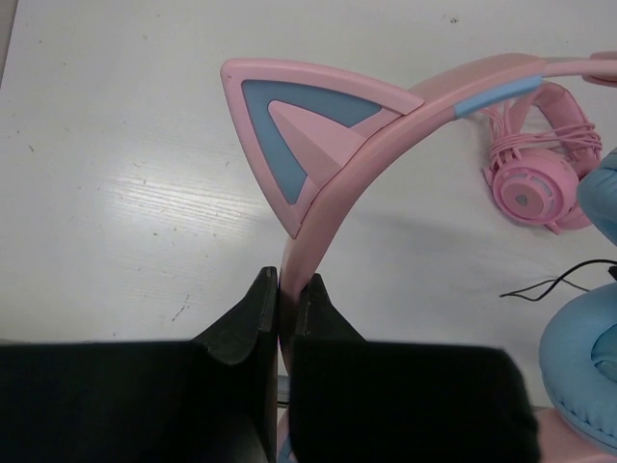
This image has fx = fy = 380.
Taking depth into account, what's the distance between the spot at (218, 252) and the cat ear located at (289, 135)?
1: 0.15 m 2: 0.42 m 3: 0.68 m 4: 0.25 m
2
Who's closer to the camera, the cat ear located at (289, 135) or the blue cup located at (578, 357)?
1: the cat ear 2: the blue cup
1
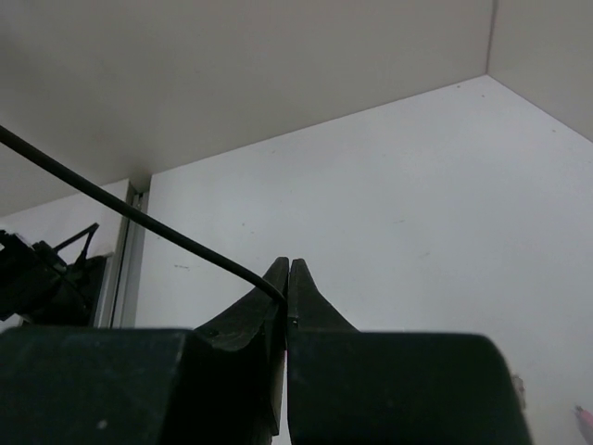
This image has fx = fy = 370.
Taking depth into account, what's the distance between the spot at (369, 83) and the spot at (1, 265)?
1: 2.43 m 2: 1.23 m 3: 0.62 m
3
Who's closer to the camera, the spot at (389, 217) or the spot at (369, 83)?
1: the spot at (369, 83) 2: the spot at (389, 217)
2
